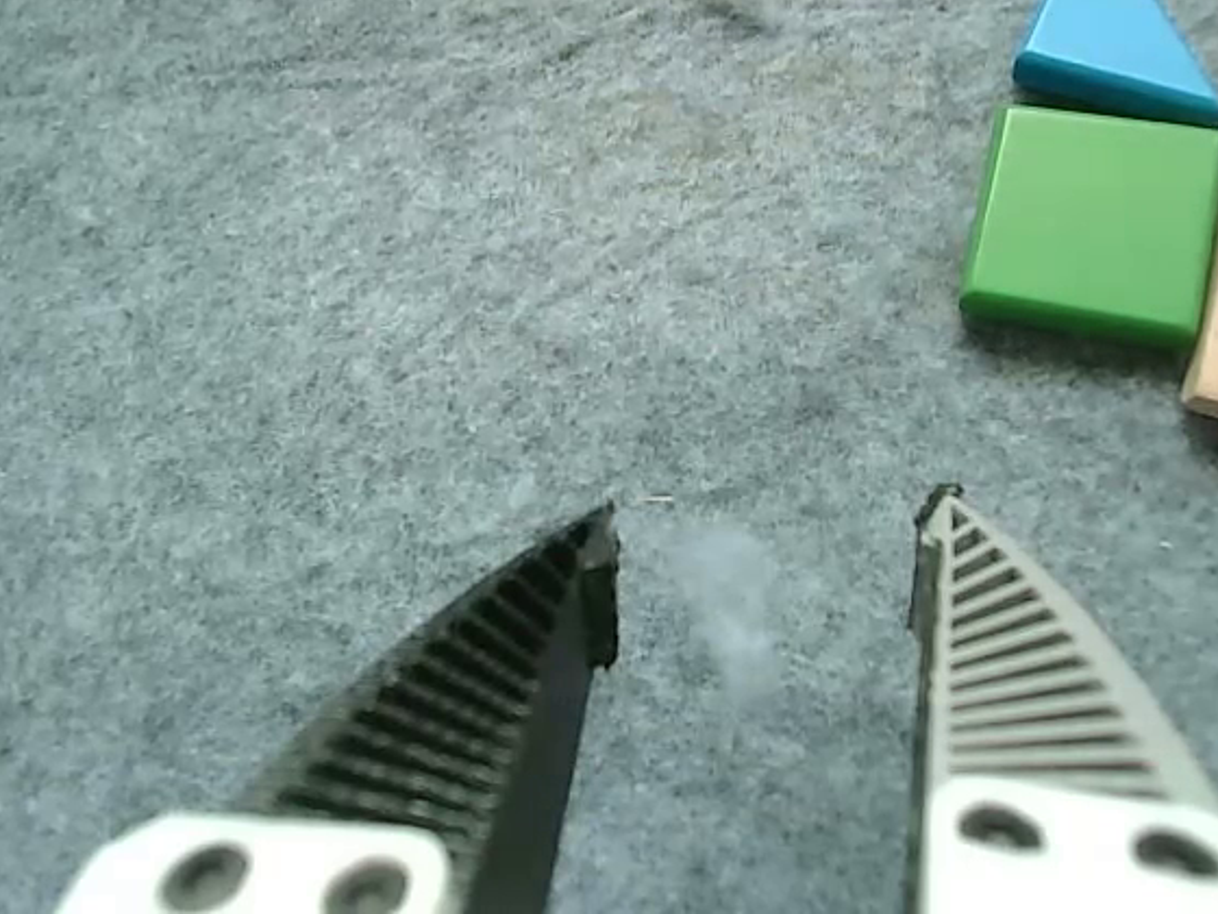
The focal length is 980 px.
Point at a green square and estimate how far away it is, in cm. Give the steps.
Location: (1095, 227)
Edge pixels: (1077, 329), (1110, 119)
Apparent size = sqrt((1110 - 1077)**2 + (329 - 119)**2) = 213 px
Real size ~ 3.5 cm
Distance = focal length * real size / apparent size = 980 * 3.5 / 213 = 16.1 cm
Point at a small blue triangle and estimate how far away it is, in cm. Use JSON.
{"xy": [1103, 48], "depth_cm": 16.2}
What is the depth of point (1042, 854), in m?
0.073
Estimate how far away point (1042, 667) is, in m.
0.096
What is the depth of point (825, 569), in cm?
15.9
